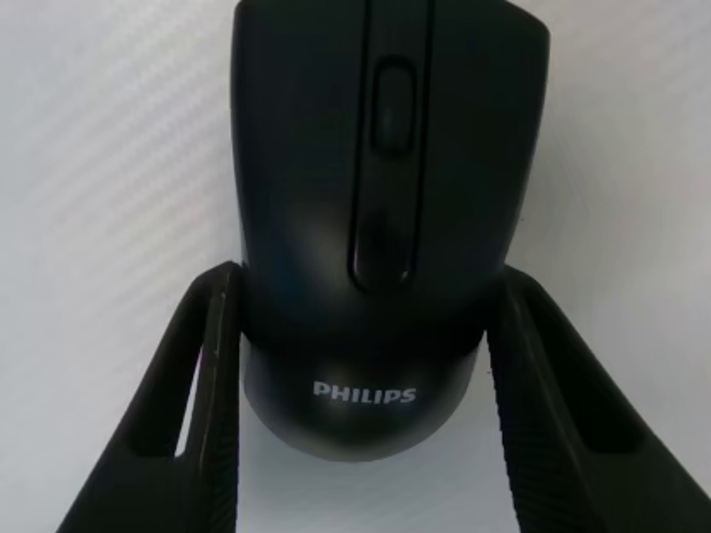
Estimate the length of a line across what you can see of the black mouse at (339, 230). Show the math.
Physical size ≈ 4.9 cm
Opposite edges: (243, 230), (513, 230)
Size in the image = 513 - 243 = 270 px
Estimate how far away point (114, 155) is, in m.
0.123
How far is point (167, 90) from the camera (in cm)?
11.8
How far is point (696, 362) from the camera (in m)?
0.144
